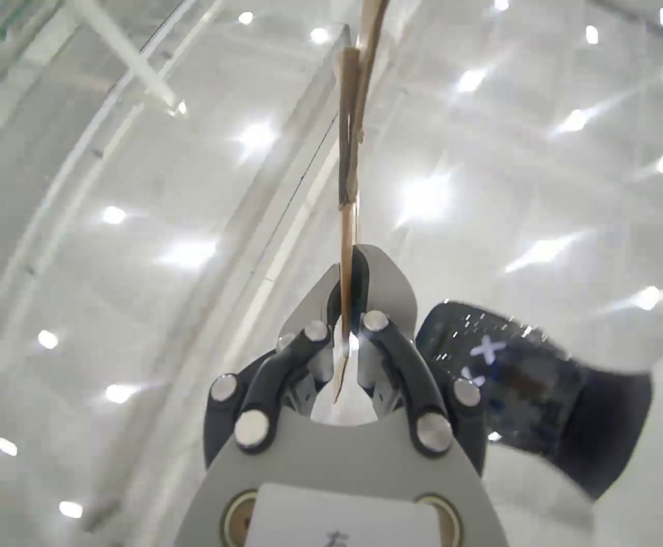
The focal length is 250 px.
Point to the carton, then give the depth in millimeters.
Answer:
[348, 156], 90 millimeters

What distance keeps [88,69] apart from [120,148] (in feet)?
3.480

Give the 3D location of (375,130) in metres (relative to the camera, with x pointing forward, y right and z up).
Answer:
(3.622, 0.570, 1.918)

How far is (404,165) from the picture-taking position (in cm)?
347.0

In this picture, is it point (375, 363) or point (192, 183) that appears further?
point (192, 183)

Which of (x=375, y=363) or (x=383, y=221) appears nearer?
(x=375, y=363)

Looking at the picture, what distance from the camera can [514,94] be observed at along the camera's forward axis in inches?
122.72

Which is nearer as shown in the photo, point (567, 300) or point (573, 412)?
point (573, 412)

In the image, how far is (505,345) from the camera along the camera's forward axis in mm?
296

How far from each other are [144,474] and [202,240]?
3.184 metres

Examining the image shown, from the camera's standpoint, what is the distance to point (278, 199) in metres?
3.679

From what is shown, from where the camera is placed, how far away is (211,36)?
3464 mm

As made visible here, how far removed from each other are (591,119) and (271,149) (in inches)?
162.41

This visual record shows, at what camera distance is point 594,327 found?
2643 mm

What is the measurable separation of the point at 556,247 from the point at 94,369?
5.787 metres

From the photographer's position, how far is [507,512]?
8.020 ft

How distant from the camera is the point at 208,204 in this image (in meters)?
3.433

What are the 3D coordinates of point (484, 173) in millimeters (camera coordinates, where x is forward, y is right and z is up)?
(3169, 1897, 1121)
